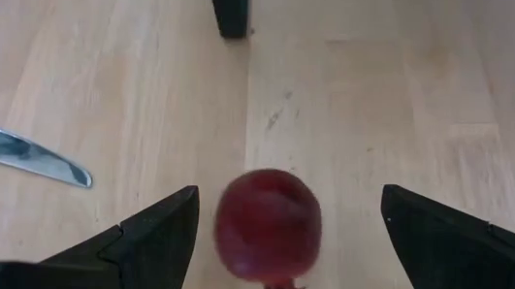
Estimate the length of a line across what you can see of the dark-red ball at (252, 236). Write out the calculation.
Real span ~ 4.5 cm
Edge pixels: (213, 236), (321, 236)
Span in pixels = 321 - 213 = 108 px
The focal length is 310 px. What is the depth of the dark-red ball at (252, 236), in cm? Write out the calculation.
Depth = focal length * real span / span in pixels = 310 * 4.5 / 108 = 12.9 cm
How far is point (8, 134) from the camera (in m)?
0.176
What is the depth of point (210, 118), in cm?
17.8
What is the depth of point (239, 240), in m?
0.120
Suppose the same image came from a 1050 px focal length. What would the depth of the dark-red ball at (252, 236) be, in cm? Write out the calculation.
Depth = focal length * real span / span in pixels = 1050 * 4.5 / 108 = 43.8 cm
